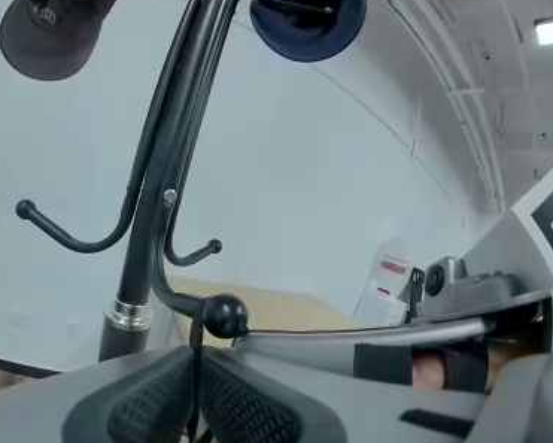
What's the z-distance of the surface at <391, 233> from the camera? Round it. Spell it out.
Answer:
Two hundred thirty-three centimetres.
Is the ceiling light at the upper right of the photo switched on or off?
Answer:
The ceiling light is switched on.
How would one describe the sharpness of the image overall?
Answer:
Somewhat soft and slightly blurry.
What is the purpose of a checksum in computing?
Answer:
A checksum is used to detect errors in data that has been stored or transmitted.
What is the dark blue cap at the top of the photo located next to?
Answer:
The dark blue cap is next to the upper part of the black coat stand.
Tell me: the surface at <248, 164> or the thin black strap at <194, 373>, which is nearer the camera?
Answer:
The thin black strap at <194, 373>.
